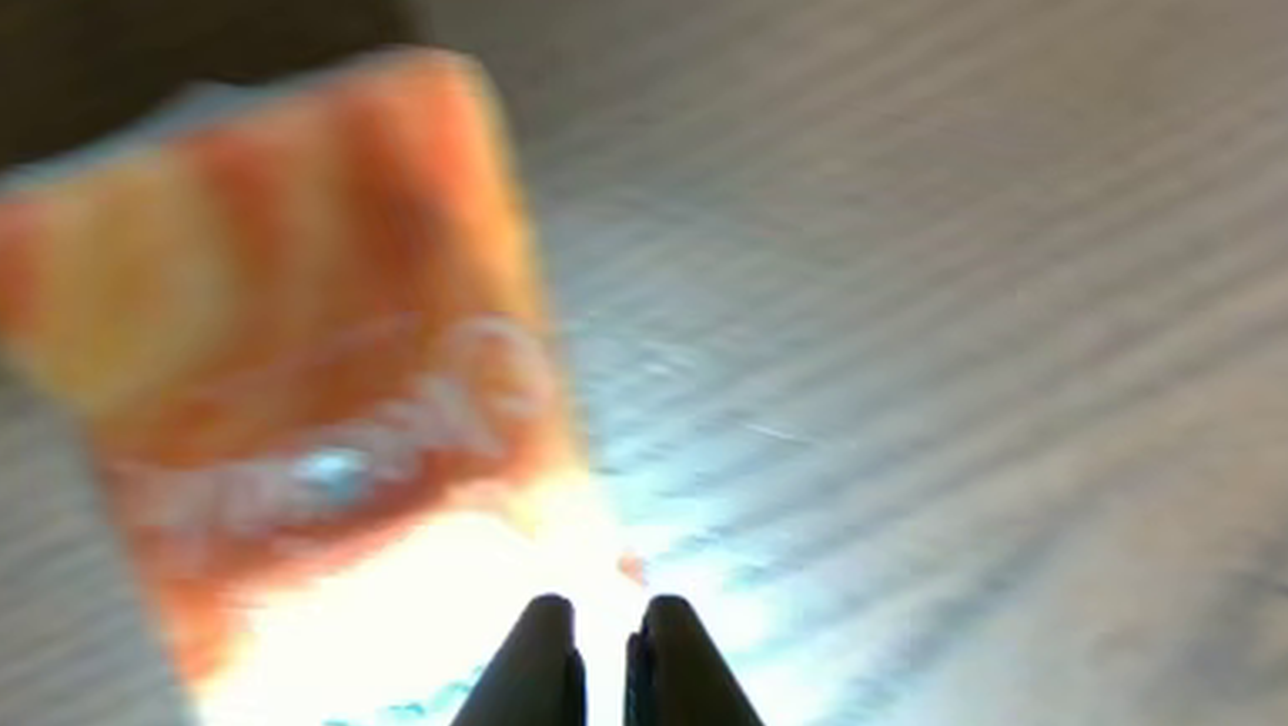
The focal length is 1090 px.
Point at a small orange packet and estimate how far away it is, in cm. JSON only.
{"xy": [249, 282], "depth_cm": 9.8}
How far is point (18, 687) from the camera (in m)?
0.133
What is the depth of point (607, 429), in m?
0.145
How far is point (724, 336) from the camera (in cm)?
14.6
